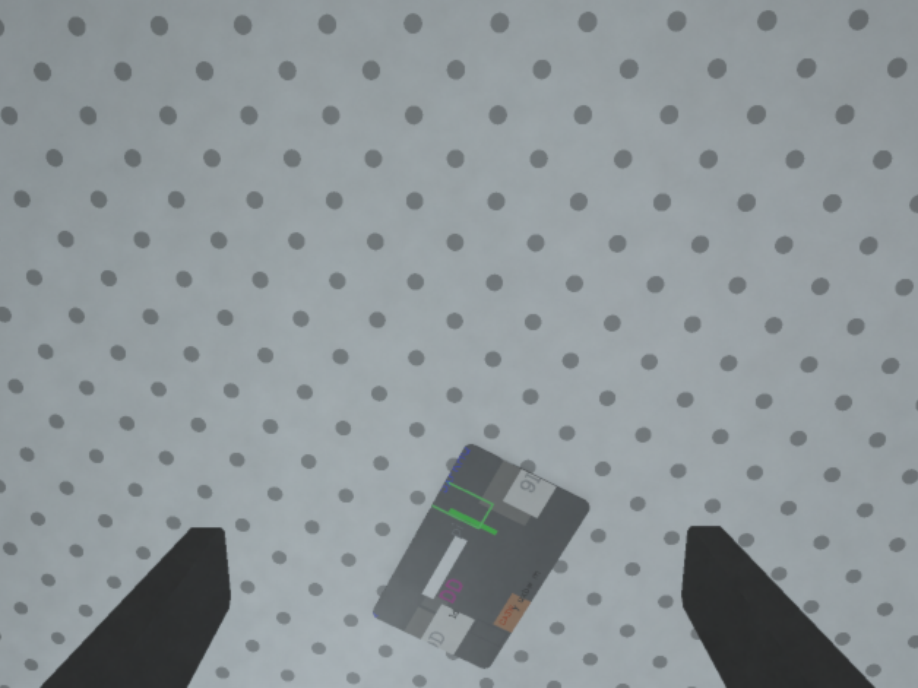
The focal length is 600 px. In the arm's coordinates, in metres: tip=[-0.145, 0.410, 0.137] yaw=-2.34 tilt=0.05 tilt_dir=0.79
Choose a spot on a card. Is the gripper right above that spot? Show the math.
Card: pixel (480, 557)
Where the gripper would land: (469, 390)
Offset right in the picture ≈ 0.004 m
Offset up in the picture ≈ -0.069 m
Picture right, in the arm's axes = (cos(yaw), sin(yaw)) = (cos(-2.34), sin(-2.34)) = (-0.696, -0.718)
Picture up, in the arm's axes = (-sin(yaw), cos(yaw)) = (0.718, -0.696)
Move = offset right × picture right + offset up × picture up = 0.004 × (-0.696, -0.718) + (-0.069) × (0.718, -0.696) = (-0.052, 0.045) m
Target = tip + move = (-0.145, 0.410) + (-0.052, 0.045) = (-0.197, 0.455) m
Length of the move = √((-0.052)² + 0.045²) = 0.069 m
Lined up (within 0.02 m)? 0.069 ≥ 0.02, so no
